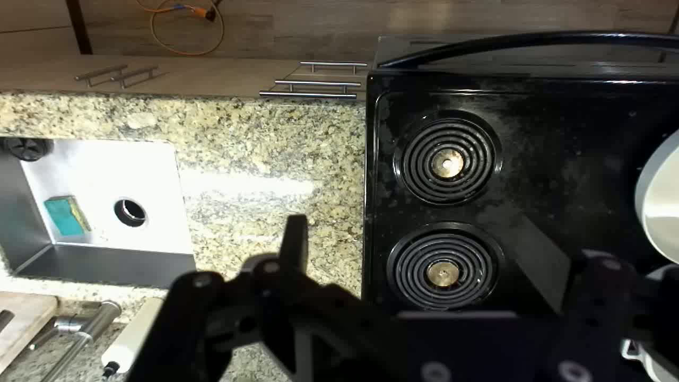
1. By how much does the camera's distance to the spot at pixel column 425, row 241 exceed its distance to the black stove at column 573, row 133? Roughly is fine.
11 centimetres
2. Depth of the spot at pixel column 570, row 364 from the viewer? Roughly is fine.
7 centimetres
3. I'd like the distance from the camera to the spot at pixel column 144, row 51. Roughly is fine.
157 centimetres
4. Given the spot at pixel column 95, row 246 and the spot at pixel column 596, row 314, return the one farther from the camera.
the spot at pixel column 95, row 246
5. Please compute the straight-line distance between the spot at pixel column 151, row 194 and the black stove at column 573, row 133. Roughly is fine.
96 centimetres
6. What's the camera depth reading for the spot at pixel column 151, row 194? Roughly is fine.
101 centimetres
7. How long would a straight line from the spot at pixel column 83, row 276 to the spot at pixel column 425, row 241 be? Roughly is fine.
87 centimetres
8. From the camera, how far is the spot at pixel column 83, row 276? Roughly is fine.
100 centimetres
